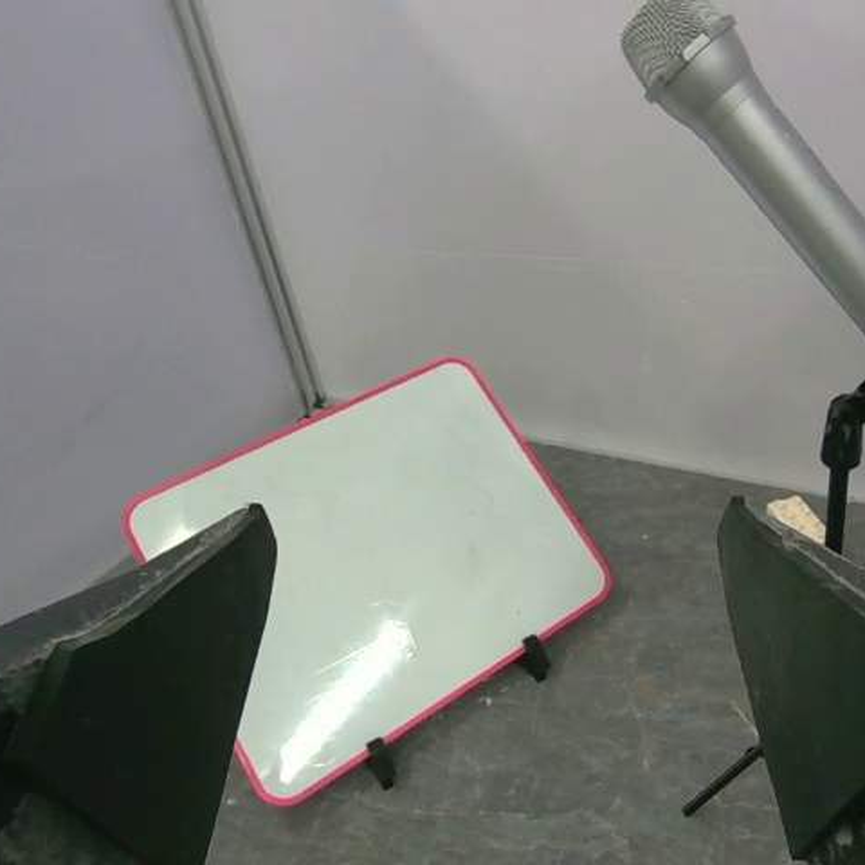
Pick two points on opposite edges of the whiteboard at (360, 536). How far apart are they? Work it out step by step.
Physical span ≈ 27.4 cm
Edges: (304, 424), (445, 706)
Apparent span = √((445 − 304)² + (706 − 424)²) = 315 px
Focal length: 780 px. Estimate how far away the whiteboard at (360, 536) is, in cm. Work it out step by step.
Distance = focal length × physical span ÷ apparent span = 780 × 27.4 ÷ 315 = 67.8 cm
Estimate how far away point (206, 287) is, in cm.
104.8
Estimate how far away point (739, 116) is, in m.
0.35
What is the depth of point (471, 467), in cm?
73.1
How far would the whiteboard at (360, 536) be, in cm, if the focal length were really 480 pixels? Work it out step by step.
Distance = focal length × physical span ÷ apparent span = 480 × 27.4 ÷ 315 = 41.8 cm
